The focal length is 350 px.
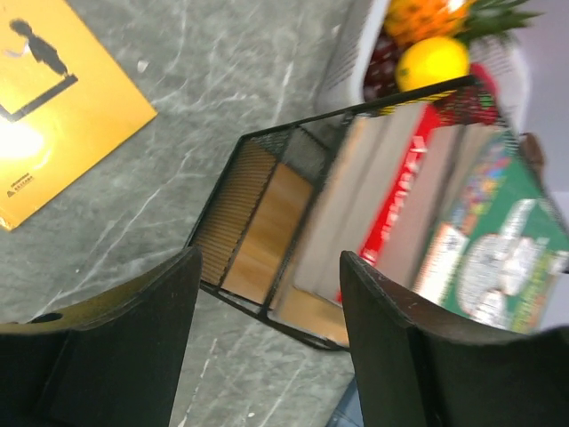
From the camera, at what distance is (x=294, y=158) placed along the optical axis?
15.96 inches

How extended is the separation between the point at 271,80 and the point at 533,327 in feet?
1.142

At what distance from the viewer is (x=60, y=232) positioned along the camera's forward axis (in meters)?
0.286

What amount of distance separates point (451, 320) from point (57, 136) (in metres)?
0.299

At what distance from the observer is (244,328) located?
398 millimetres

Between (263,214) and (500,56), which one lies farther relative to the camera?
(500,56)

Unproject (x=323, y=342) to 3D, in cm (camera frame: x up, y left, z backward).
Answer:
(-9.0, -2.8, -24.7)

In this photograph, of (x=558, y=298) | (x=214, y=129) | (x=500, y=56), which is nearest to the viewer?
(x=214, y=129)

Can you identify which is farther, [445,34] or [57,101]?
[445,34]

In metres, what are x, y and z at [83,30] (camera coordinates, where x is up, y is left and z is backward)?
(0.146, 0.158, -0.272)

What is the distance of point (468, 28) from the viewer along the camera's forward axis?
406mm

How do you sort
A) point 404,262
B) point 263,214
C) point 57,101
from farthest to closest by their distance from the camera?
point 263,214 → point 57,101 → point 404,262

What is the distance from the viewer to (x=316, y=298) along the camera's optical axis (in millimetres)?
229

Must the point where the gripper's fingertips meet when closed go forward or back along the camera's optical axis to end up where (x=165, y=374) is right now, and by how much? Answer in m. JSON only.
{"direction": "back", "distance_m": 0.042}

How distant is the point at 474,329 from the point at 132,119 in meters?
0.305

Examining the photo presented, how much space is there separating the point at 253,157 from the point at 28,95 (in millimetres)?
180

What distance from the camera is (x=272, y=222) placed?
39.3cm

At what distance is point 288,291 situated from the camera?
0.219 meters

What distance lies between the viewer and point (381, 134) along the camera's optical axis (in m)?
0.225

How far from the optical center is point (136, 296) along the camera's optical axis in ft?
0.300

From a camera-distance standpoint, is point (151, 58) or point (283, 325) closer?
point (283, 325)

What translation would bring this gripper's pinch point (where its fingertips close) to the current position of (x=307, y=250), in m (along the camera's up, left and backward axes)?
(-0.004, -0.021, -0.074)

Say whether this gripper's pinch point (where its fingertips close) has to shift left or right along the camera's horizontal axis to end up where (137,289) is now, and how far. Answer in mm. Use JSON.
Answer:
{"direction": "left", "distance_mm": 35}

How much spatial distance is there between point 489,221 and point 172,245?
27.1cm

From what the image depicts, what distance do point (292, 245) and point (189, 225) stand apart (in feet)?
0.518

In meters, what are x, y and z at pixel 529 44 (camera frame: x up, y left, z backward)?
(0.238, -0.341, -0.477)

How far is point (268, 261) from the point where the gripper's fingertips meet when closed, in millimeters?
247
